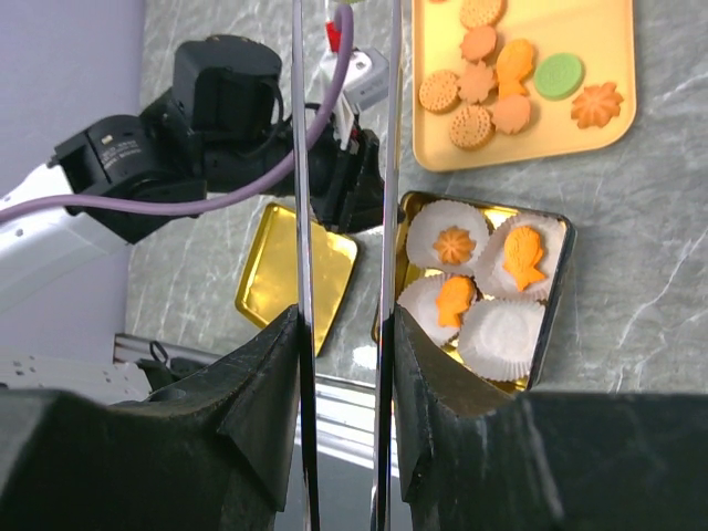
If I'm looking through this camera, how far away is pixel x=277, y=373?
10.1 cm
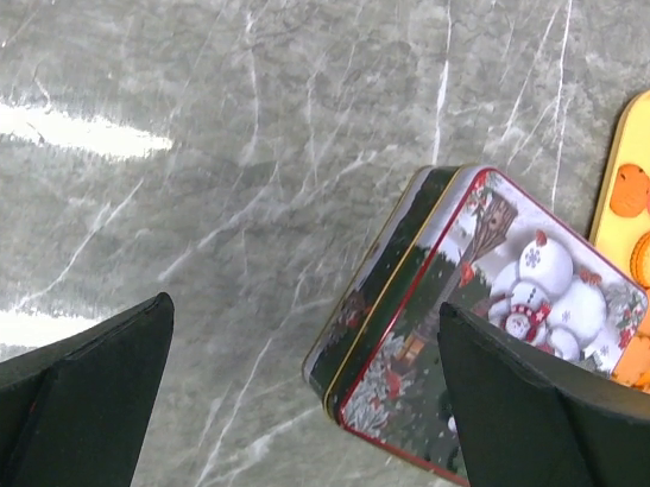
If I'm looking through this camera, how far away is pixel x=354, y=92?
28.9 cm
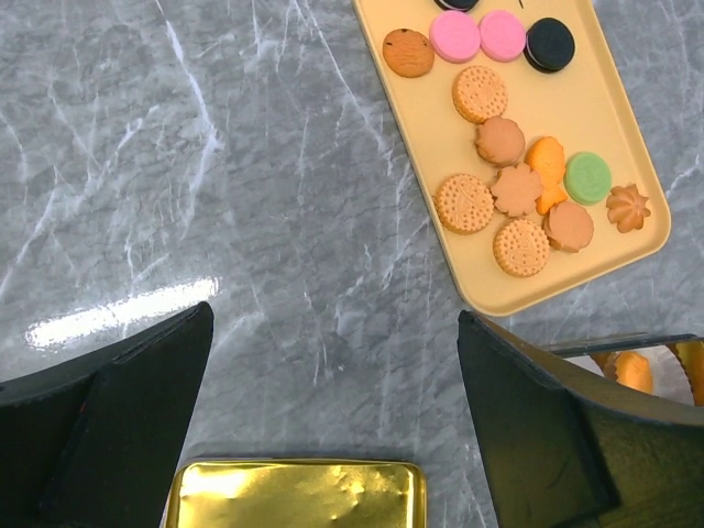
If I'm looking through this camera, how far away is pixel x=608, y=117?
39.2 cm
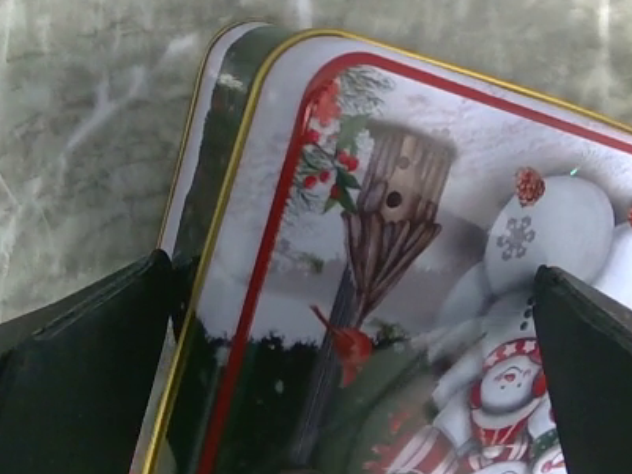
If I'm looking through this camera, how far away is pixel x=558, y=273?
13.2 cm
